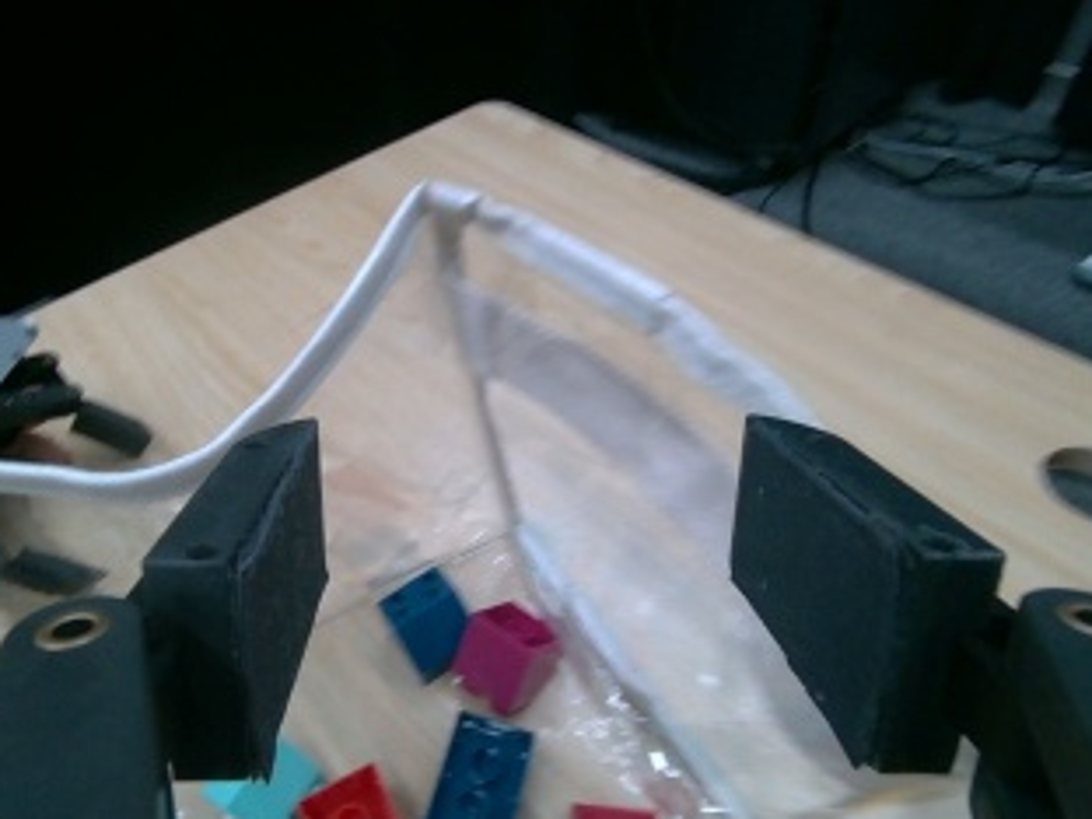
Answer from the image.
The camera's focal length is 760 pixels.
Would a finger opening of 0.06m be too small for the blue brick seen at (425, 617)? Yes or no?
No.

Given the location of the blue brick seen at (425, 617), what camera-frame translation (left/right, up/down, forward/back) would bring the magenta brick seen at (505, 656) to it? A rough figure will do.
Left 0.03m, up 0.01m, forward 0.02m.

